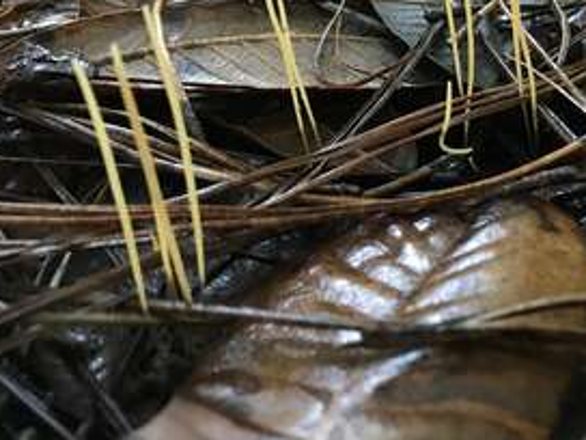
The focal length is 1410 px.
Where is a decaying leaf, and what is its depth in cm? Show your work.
Pixel: (214, 48)
Edges: (11, 48), (399, 52)
Size in pixels = √((399 - 11)² + (52 - 48)²) = 388 px
True size ≈ 9.0 cm
Depth = focal length × true size / size in pixels = 1410 × 9.0 / 388 = 32.7 cm
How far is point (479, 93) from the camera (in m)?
0.309
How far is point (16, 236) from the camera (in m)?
0.280
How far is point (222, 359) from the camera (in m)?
0.251
